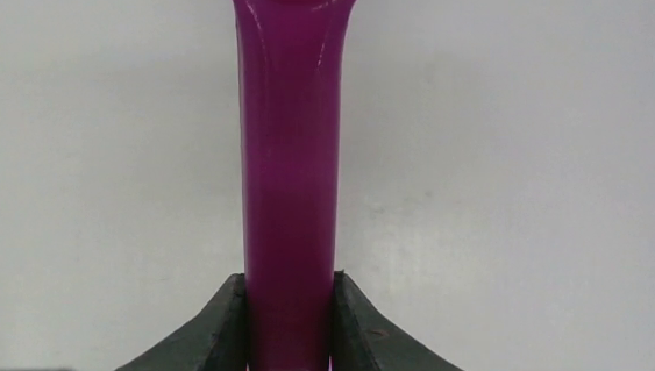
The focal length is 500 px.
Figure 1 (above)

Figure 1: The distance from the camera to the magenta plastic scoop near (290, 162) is 11 cm.
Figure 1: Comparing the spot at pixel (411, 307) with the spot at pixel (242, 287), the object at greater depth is the spot at pixel (411, 307).
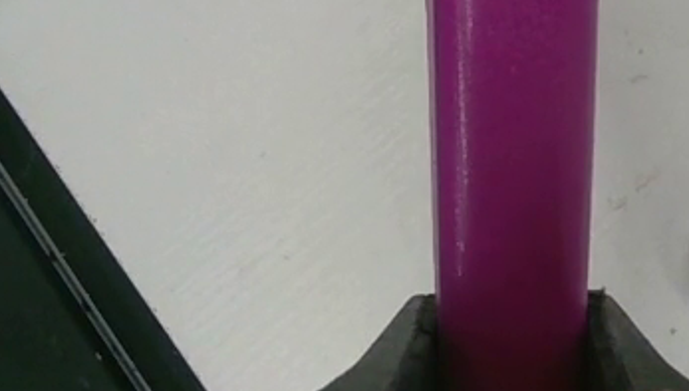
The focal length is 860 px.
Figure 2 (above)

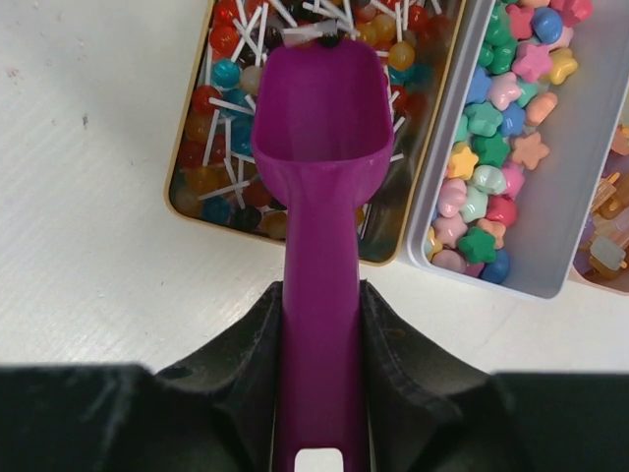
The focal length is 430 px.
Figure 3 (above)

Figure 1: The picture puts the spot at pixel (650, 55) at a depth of 29 cm.
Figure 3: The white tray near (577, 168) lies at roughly 24 cm from the camera.
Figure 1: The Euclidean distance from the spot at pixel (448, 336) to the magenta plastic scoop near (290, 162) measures 22 cm.
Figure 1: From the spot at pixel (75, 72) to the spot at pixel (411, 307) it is 24 cm.
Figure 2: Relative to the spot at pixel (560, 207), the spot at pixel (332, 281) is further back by 26 cm.
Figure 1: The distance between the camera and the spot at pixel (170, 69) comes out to 29 cm.
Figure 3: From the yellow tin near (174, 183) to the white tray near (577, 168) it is 23 cm.
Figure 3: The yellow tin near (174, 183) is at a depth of 20 cm.
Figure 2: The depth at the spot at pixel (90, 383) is 41 cm.
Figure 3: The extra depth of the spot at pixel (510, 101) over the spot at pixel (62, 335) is 4 cm.
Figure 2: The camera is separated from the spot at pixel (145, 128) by 41 cm.
